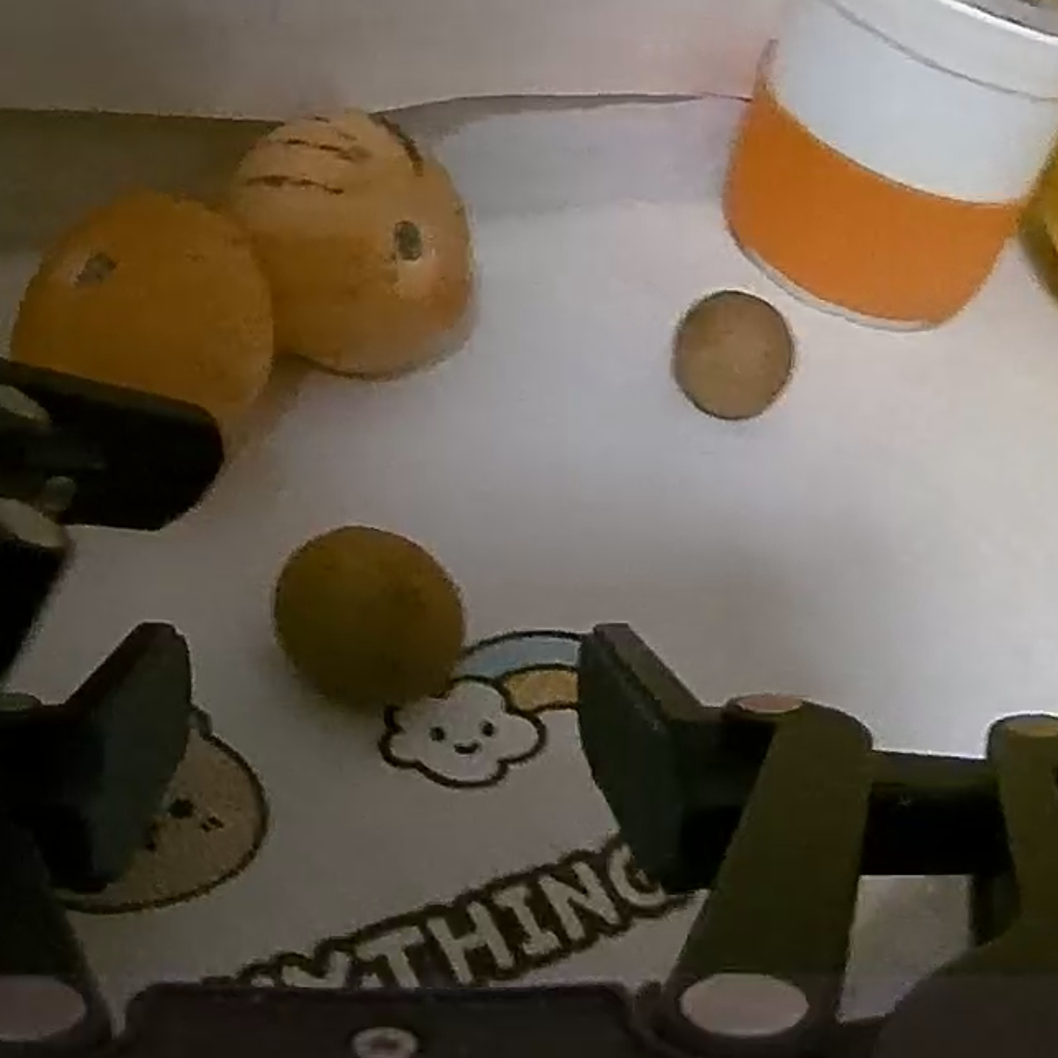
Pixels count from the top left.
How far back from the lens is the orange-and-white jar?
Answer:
255 millimeters
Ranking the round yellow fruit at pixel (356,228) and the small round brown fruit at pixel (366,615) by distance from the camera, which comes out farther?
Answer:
the round yellow fruit
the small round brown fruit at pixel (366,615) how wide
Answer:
28 millimeters
